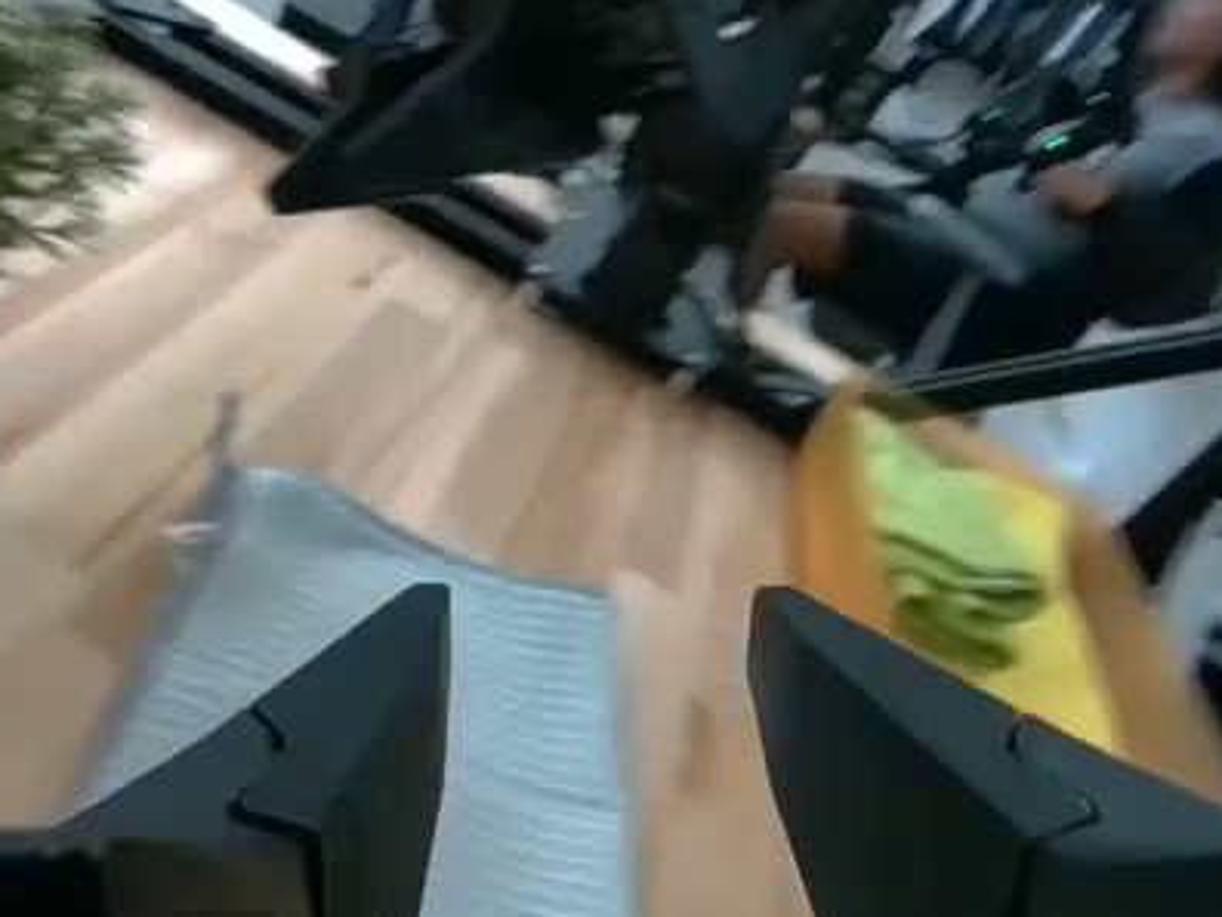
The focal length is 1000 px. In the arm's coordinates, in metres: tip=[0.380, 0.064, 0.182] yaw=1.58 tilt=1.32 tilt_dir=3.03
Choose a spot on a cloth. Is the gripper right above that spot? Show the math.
Cloth: pixel (495, 730)
Where the gripper would land: below the image
Error right in the image ≈ 0.069 m
Error up in the image ≈ 0.156 m
Image right, in the arm's axes = (cos(yaw), sin(yaw)) = (cos(1.58), sin(1.58)) = (-0.009, 1.000)
Image up, in the arm's axes = (-sin(yaw), cos(yaw)) = (-1.000, -0.009)
Move = error right · image right + error up · image up = 0.069 · (-0.009, 1.000) + 0.156 · (-1.000, -0.009) = (-0.157, 0.068) m
New position = tip + move = (0.380, 0.064) + (-0.157, 0.068) = (0.223, 0.132) m
Distance to move = √((-0.157)² + 0.068²) = 0.171 m
Lined up (within 0.02 m)? 0.171 ≥ 0.02, so no
